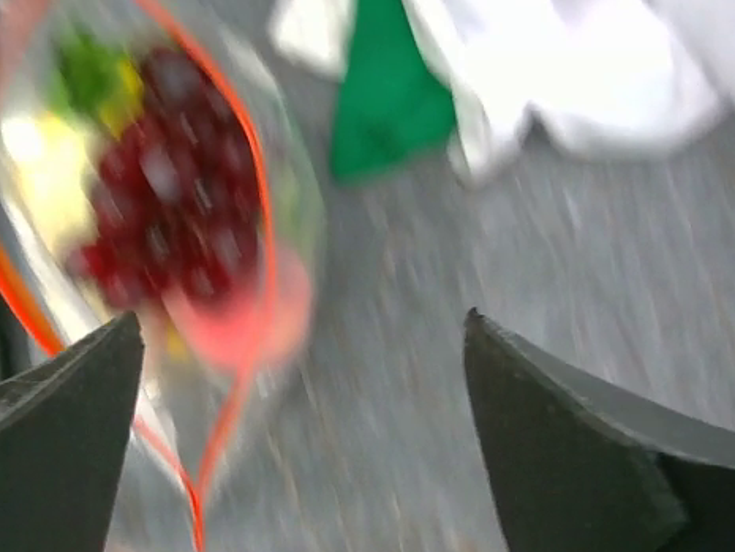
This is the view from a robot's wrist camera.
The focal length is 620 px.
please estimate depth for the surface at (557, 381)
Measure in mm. 108 millimetres
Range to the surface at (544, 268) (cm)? 47.9 centimetres
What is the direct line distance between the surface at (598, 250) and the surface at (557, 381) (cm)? 41.1 centimetres
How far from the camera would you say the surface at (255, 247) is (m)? 0.249 metres
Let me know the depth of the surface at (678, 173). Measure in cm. 51.1 centimetres
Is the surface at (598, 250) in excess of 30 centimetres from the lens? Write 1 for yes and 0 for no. 1
